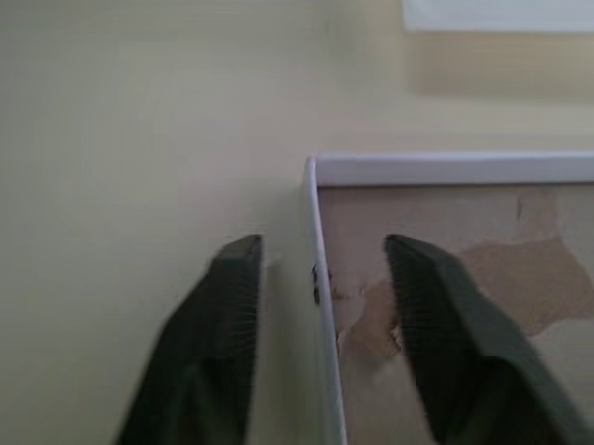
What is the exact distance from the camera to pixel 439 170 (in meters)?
0.131

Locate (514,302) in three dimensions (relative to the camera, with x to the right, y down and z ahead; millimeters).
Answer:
(78, 28, 127)

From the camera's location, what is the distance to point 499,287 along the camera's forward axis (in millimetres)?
128

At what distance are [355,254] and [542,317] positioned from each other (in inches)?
2.77

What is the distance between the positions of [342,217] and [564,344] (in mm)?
88

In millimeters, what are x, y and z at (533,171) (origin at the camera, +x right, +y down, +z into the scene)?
(92, -20, 139)

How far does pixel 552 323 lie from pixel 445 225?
0.162 feet

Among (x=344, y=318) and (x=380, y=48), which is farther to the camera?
(x=380, y=48)

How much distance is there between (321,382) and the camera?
0.308 ft

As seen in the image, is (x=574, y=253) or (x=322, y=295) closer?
(x=322, y=295)

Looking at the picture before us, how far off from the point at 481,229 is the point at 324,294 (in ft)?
0.245

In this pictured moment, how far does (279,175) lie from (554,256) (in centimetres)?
10.7

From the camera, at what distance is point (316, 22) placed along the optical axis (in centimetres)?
16.4

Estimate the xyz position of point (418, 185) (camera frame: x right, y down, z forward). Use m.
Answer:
(0.046, -0.013, 0.135)

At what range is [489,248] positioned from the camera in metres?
0.133

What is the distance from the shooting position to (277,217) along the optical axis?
0.122 meters

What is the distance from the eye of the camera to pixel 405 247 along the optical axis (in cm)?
8.9

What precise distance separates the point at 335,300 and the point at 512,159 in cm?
8.5

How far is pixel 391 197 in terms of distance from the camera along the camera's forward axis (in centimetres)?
13.2

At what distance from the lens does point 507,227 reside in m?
0.137

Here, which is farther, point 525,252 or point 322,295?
point 525,252
